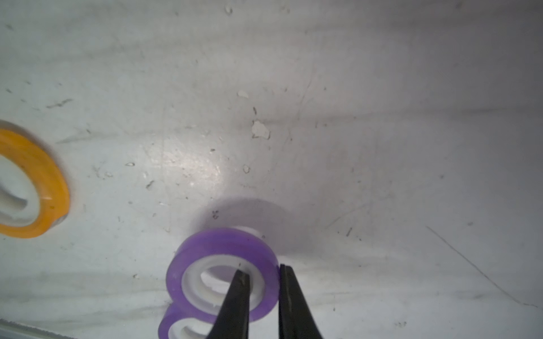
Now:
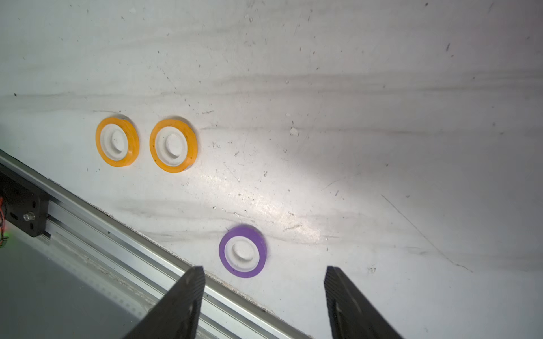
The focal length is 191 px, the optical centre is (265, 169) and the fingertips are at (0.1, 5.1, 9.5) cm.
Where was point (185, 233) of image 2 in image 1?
[99, 316]
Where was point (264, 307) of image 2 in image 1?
out of view
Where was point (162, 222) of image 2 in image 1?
[53, 305]
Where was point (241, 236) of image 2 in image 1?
[194, 318]
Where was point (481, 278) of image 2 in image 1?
out of view
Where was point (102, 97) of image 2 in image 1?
out of view
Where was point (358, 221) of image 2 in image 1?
[384, 267]
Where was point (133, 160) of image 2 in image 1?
out of view
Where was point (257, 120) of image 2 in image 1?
[176, 112]
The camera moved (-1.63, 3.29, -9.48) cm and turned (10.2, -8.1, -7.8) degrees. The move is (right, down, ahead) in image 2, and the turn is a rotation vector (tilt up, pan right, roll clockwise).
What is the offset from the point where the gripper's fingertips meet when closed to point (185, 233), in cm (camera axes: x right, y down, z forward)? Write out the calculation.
In image 1: (99, 316)
Lens distortion: small
With the camera's turn undone = (99, 316) rotated by (-10.2, 8.1, 7.8) degrees = (101, 331)
Shift in y = 331 − 233 = 98 px
Pixels from centre = 331 − 169 = 162 px
Depth = (focal length × move down − pixels from centre × move ahead) / shift = (191 × 3.29 − 162 × (-9.48)) / 98 = (628.39 − (-1535.76)) / 98 = 2164.15 / 98 = 22.1 cm
Right of the camera ≈ -9.3 cm
Down from the camera ≈ 6.9 cm
From the fingertips = (right, down, depth) − fingertips = (-9.3, 6.9, 22.1) − (0.1, 5.1, 9.5) = (-9.4, 1.8, 12.6) cm
Is that point where the fingertips would close? no
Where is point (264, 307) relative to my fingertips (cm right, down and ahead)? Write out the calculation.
In image 1: out of view, so can't triangulate
Depth by eye ≈ 21.8 cm
Right of the camera ≈ -0.1 cm
Down from the camera ≈ 14.7 cm
From the fingertips = (right, down, depth) − fingertips = (-0.1, 14.7, 21.8) − (0.1, 5.1, 9.5) = (-0.2, 9.6, 12.3) cm
Is that point where the fingertips would close? no
